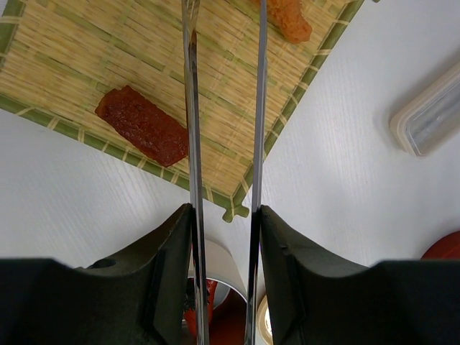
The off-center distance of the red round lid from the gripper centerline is 25.7 centimetres to the right.
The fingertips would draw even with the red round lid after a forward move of 6.6 centimetres.
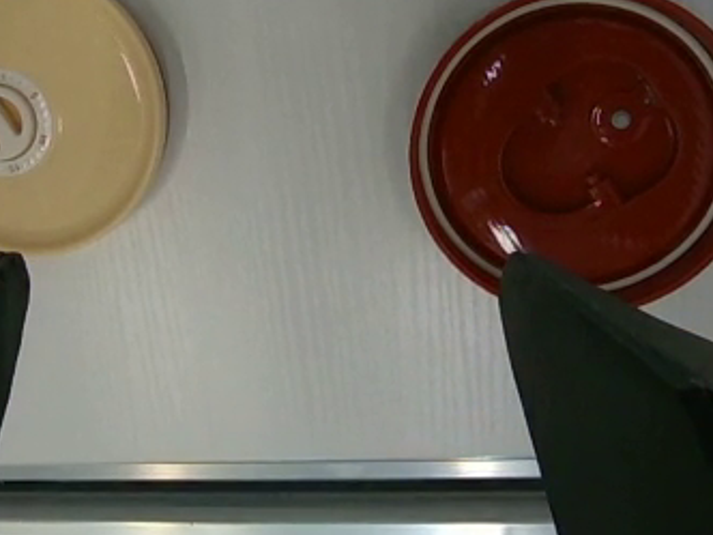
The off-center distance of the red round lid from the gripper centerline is 11.4 centimetres to the right.
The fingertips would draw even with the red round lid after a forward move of 11.9 centimetres.
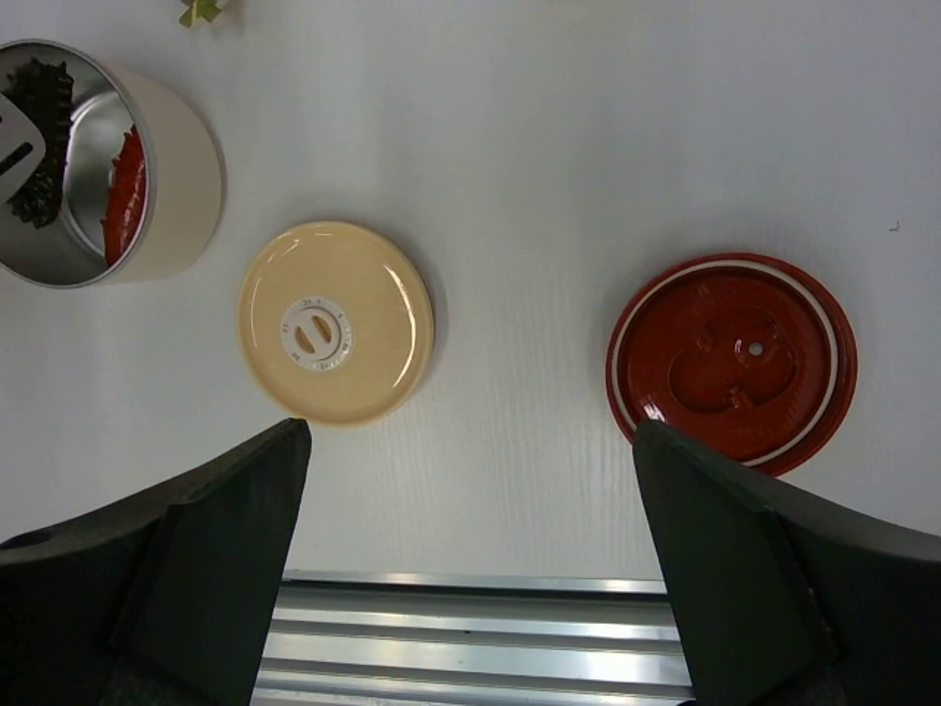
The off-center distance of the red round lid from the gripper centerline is 13.1 centimetres to the right.
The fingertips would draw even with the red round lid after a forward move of 10.8 centimetres.
